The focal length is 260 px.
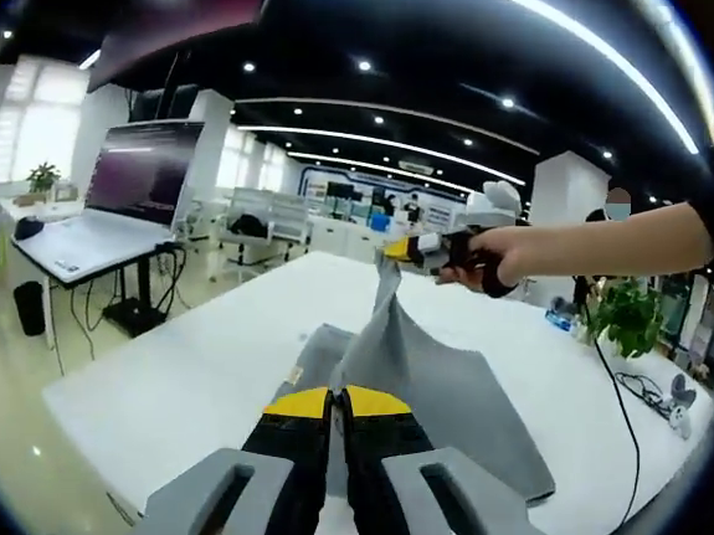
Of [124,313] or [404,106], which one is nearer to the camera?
[124,313]

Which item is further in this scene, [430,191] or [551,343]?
[430,191]

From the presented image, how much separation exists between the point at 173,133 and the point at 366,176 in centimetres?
510.7

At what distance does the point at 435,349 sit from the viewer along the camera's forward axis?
50.3 centimetres

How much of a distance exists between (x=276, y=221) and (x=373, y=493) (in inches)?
120.64

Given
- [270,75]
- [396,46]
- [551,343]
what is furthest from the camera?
[270,75]

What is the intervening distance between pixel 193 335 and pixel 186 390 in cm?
12.7

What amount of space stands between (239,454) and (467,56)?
3271 millimetres

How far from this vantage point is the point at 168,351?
0.28 m

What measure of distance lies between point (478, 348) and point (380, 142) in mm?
5033

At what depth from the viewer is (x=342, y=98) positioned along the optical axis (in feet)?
11.95

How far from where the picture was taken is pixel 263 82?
3.30m

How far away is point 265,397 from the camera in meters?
0.27

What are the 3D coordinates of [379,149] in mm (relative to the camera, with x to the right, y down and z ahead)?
(468, -2404, 4992)

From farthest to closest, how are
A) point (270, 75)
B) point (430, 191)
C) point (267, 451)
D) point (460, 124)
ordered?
point (430, 191), point (460, 124), point (270, 75), point (267, 451)

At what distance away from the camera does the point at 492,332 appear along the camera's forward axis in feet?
2.18

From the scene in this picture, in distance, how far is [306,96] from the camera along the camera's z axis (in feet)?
12.09

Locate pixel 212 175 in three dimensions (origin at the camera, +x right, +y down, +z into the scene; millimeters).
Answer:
(-2449, -1578, 3823)

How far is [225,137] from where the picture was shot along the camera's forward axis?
151.29 inches

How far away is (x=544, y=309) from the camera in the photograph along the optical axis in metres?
1.11

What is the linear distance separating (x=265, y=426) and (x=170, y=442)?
20.3 centimetres

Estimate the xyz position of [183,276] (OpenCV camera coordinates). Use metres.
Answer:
(-1.861, 0.092, 2.384)

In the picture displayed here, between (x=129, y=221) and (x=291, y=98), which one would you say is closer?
(x=129, y=221)
